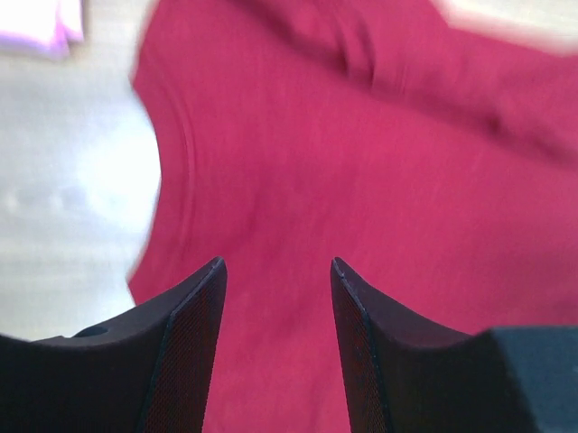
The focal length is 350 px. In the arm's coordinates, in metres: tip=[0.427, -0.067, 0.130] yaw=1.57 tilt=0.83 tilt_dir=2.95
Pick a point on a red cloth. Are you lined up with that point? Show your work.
Red cloth: at (390, 140)
Where the gripper would land if it went straight down: (251, 237)
Gap right in the picture ~ 0.105 m
Gap up in the picture ~ 0.072 m
Picture right, in the arm's axes = (cos(yaw), sin(yaw)) = (cos(1.57), sin(1.57)) = (0.001, 1.000)
Picture up, in the arm's axes = (-sin(yaw), cos(yaw)) = (-1.000, 0.001)
Move = gap right * picture right + gap up * picture up = 0.105 * (0.001, 1.000) + 0.072 * (-1.000, 0.001) = (-0.072, 0.105) m
New position = tip + move = (0.427, -0.067) + (-0.072, 0.105) = (0.355, 0.038) m
Distance to move = sqrt((-0.072)**2 + 0.105**2) = 0.127 m
Lined up (within 0.02 m)? 0.127 >= 0.02, so no
